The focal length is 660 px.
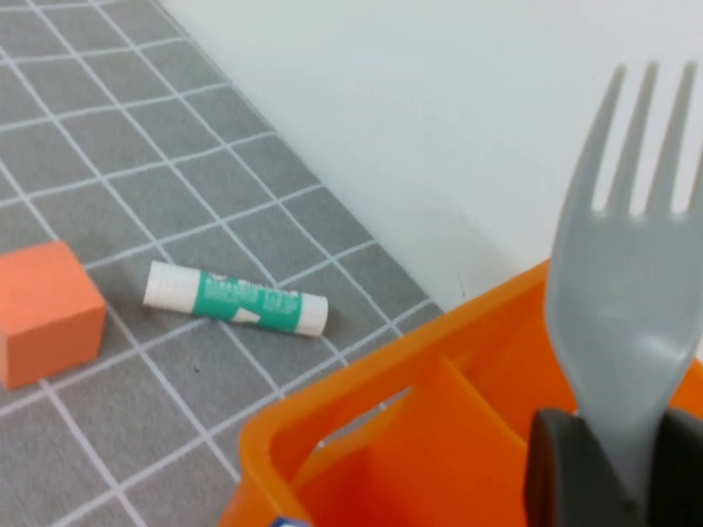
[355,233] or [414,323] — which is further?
[355,233]

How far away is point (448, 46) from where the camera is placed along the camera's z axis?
34.1cm

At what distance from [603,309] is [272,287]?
25.1 cm

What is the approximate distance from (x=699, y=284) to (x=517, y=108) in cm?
22.2

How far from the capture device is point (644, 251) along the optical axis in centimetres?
12.5

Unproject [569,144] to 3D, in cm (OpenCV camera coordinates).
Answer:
(10.5, -6.5, 31.3)

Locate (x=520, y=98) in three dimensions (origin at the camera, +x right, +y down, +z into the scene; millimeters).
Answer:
(85, -89, 323)

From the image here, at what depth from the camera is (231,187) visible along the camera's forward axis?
0.40 metres

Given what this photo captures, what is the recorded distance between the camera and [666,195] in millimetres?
126

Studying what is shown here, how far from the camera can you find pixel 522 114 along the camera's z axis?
0.33 m

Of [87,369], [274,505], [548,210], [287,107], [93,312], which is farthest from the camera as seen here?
[287,107]

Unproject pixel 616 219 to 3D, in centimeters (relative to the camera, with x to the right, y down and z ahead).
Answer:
(5.2, -1.2, 12.7)

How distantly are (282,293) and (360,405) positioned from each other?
164 millimetres

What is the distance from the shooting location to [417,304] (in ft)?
1.30

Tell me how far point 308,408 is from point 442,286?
257mm

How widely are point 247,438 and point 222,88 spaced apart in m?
0.38

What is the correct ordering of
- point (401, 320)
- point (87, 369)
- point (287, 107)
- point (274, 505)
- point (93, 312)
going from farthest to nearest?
1. point (287, 107)
2. point (401, 320)
3. point (87, 369)
4. point (93, 312)
5. point (274, 505)

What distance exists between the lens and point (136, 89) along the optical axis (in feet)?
1.41

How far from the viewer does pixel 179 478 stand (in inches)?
10.55

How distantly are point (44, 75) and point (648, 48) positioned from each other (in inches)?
13.19

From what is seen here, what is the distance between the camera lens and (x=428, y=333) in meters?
0.18

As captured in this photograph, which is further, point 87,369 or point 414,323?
point 414,323

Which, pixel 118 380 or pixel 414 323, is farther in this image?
pixel 414 323
